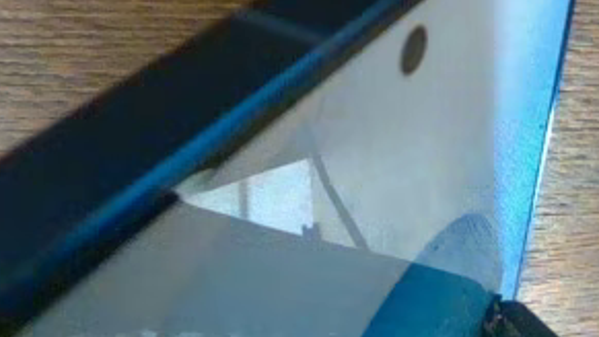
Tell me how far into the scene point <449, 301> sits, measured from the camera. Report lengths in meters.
0.097
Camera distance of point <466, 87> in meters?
0.072
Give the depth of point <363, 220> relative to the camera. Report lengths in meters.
0.074
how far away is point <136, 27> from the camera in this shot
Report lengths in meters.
0.077
